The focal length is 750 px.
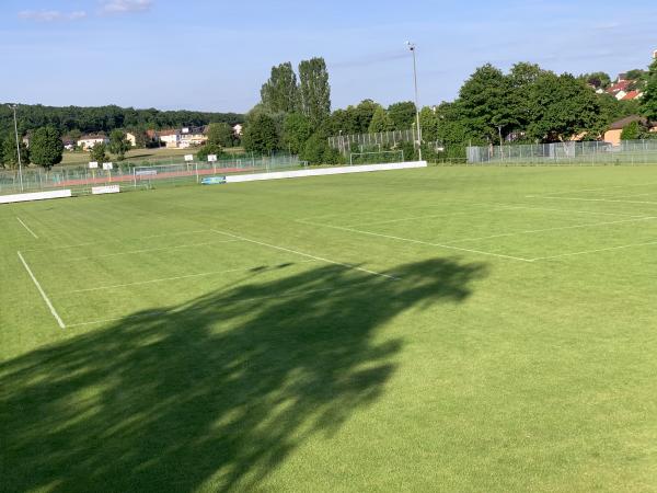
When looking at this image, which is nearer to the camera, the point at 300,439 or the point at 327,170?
the point at 300,439

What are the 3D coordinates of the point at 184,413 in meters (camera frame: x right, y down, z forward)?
(-1.73, 2.00, 9.03)

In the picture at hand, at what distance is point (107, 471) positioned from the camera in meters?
7.52

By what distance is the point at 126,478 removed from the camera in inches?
289

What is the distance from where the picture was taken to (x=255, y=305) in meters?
15.1

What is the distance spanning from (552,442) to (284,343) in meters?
5.43

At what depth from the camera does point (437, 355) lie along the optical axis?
1078 centimetres

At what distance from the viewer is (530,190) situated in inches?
1549

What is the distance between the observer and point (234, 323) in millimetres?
13641

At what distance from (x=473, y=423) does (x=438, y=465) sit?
3.61ft

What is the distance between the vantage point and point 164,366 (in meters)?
11.2

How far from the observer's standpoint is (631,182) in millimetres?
40938

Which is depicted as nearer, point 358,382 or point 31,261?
point 358,382

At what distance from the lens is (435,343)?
11414 mm

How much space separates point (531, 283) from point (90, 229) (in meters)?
23.1

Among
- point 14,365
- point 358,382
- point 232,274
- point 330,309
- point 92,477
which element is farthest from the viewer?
point 232,274

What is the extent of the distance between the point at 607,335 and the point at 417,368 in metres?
3.08

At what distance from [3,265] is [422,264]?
43.9 ft

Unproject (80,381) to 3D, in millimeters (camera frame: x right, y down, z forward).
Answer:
(-3518, 1918, 10688)

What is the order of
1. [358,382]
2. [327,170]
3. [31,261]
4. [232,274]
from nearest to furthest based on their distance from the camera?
[358,382], [232,274], [31,261], [327,170]

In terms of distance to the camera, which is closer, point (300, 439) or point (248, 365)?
point (300, 439)

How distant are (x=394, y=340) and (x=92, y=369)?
181 inches

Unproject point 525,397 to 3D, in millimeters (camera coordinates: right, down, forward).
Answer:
(2307, 1767, 8844)
